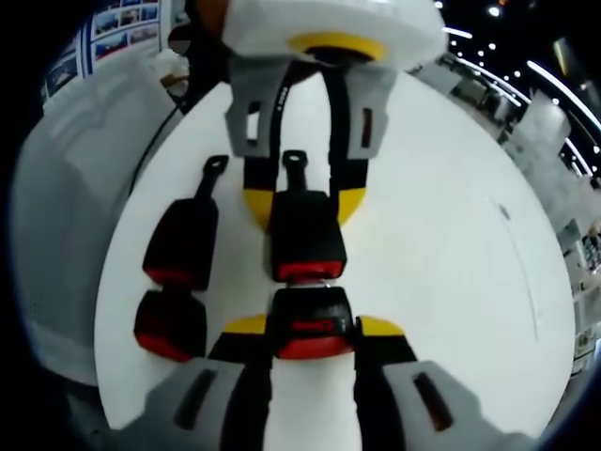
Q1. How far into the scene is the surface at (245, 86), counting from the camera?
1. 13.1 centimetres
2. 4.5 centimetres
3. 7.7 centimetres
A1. 3

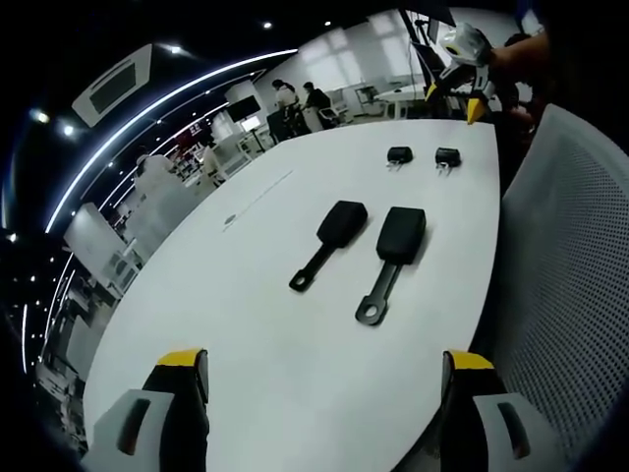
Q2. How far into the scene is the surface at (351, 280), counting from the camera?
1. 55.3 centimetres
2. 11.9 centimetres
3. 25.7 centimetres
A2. 3

